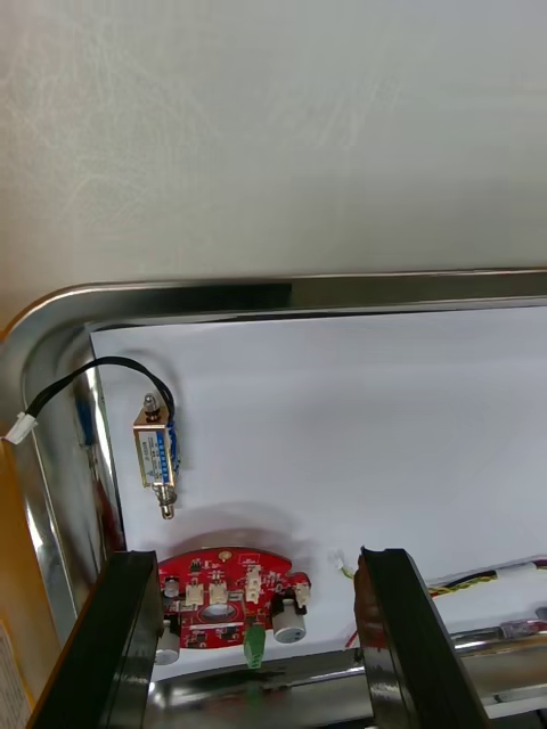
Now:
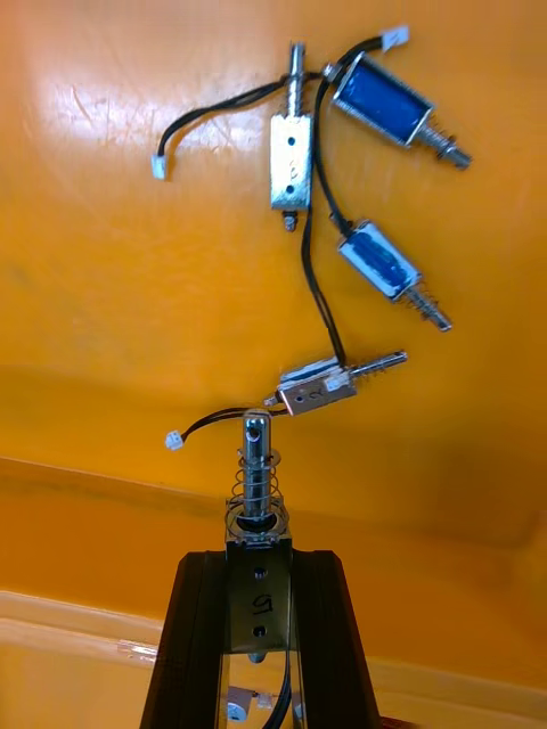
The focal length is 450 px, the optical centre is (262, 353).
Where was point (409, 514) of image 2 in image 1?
out of view
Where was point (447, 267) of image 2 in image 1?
out of view
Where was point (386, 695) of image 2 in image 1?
out of view
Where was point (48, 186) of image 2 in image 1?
out of view
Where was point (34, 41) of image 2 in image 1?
out of view
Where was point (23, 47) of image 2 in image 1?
out of view
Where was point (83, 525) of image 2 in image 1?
out of view
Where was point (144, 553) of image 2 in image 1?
out of view
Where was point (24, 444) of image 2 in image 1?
out of view
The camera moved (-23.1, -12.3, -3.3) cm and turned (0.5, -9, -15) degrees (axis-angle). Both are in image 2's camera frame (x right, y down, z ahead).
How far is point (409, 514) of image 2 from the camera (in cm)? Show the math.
In image 1: out of view, so can't triangulate
Depth ≈ 21.6 cm
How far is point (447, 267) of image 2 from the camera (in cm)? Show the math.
In image 1: out of view, so can't triangulate
Depth ≈ 17.3 cm
